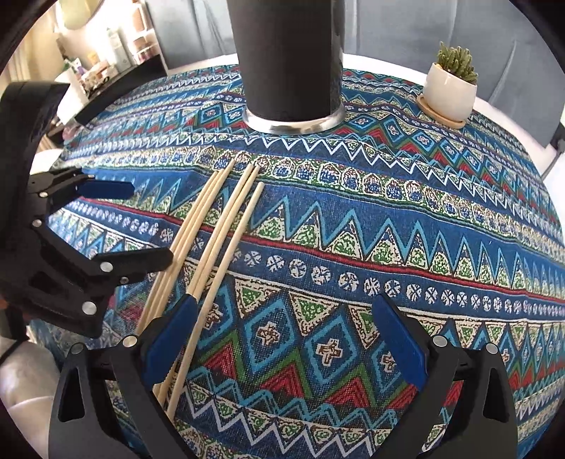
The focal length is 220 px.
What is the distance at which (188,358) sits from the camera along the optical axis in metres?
0.105

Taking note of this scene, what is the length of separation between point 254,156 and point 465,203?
19.8 cm

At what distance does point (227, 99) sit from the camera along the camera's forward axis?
250 mm

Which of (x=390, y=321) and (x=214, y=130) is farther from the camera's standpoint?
(x=214, y=130)

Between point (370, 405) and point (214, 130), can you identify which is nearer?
point (370, 405)

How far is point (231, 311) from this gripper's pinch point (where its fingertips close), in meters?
0.033

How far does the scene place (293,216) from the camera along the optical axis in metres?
0.148

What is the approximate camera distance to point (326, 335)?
0.356ft

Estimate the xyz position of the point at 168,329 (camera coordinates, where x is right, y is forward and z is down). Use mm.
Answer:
(-46, 74, 38)

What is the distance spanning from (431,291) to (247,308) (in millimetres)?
116

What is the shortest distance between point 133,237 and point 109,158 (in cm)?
18.4

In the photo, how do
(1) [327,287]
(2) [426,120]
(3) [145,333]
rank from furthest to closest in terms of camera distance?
1. (2) [426,120]
2. (1) [327,287]
3. (3) [145,333]

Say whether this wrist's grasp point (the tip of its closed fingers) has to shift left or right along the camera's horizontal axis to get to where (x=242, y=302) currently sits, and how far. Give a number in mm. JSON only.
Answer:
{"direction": "left", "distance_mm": 24}

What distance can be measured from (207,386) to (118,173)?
0.820 ft

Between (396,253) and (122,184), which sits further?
(122,184)

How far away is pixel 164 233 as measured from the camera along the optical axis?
0.494 feet

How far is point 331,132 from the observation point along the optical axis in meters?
0.192

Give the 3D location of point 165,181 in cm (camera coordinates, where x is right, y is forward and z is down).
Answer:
(-11.0, 18.0, -5.0)

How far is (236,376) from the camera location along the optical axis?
10.0 cm

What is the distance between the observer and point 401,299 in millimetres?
112

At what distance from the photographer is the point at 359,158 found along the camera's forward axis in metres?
0.168

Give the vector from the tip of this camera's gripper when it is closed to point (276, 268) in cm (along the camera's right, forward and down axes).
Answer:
(-0.5, 0.1, -1.7)

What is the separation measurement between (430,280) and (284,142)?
162 millimetres

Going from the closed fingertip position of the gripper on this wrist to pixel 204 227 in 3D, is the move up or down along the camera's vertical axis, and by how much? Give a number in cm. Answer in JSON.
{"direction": "up", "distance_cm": 4.2}

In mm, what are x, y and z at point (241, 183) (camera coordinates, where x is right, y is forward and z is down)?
(-32, 165, -40)

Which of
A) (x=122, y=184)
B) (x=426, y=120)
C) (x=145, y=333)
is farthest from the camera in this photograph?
(x=426, y=120)

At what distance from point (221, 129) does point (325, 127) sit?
11.1cm
